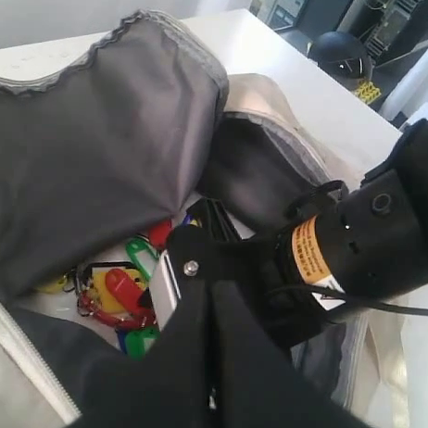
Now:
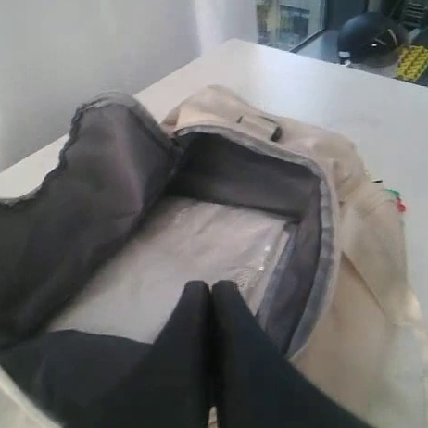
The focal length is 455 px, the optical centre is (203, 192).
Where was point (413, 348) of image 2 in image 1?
[382, 404]
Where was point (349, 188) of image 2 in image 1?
hidden
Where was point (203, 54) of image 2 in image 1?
[211, 9]
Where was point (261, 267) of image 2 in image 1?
hidden
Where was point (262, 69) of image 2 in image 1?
[270, 54]
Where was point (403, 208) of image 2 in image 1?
hidden
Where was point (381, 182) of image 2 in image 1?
hidden
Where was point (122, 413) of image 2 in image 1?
on the gripper
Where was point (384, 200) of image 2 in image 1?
hidden
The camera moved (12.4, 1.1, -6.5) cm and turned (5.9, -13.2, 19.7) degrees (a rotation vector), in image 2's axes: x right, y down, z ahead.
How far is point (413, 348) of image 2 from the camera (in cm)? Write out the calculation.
Same point in image 1: (382, 404)
Lens distortion: small
With the camera's turn undone = (382, 404) rotated by (-5.9, 13.2, -19.7) degrees = (618, 392)
Disparity in x = 618 - 413 = 205 px
Pixels from centre = 618 - 203 = 415 px
Depth = (focal length * move right - pixels from centre * move ahead) / disparity = (455 * 12.4 - 415 * (-6.5)) / 205 = (5642 - (-2697.5)) / 205 = 8339.5 / 205 = 40.7 cm
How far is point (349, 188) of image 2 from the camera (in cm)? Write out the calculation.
Same point in image 1: hidden, so can't triangulate
Depth by eye: about 40.2 cm
